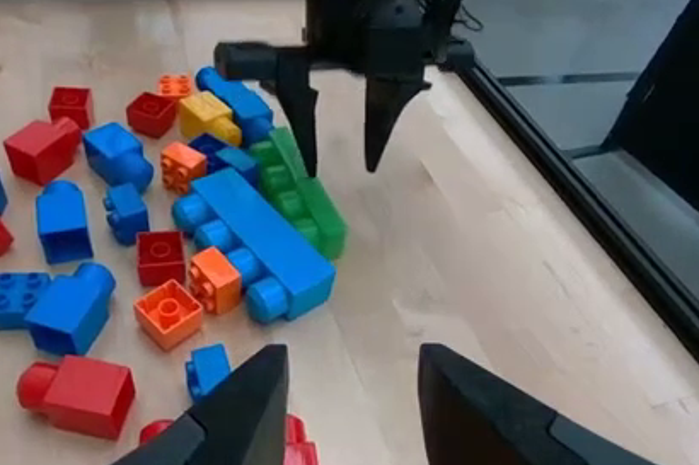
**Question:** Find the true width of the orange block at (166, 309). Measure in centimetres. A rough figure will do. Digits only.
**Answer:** 4

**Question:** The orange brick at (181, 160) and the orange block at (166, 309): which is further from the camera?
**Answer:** orange brick

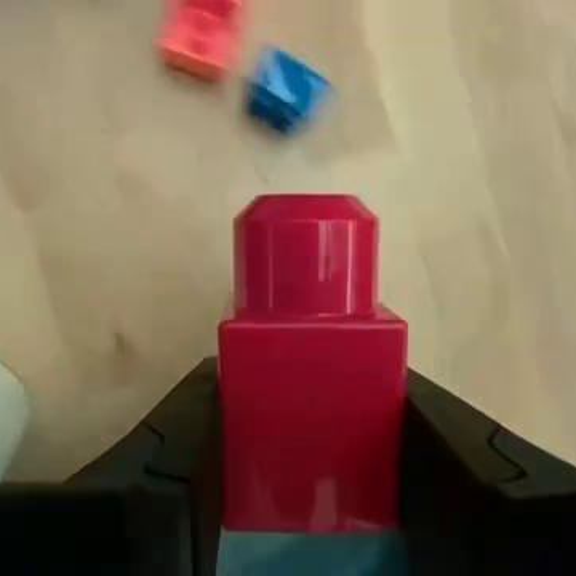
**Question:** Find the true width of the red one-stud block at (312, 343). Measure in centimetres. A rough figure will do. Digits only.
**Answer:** 3

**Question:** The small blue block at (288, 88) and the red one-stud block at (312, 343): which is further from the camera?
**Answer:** small blue block

